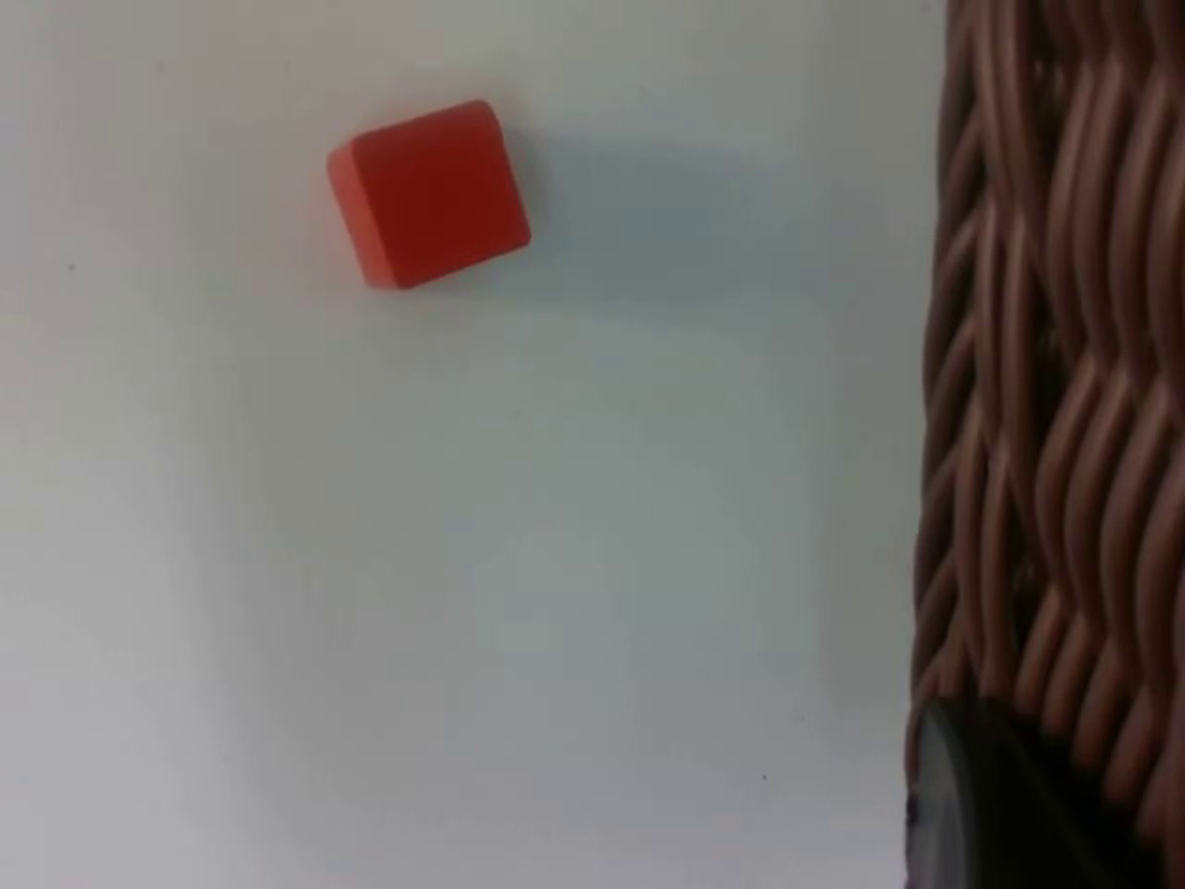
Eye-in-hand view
- Width of the red block please. Use centimetres. Round it. Reply in plain English.
- A grasp on the red block requires a jaw opening of about 4 centimetres.
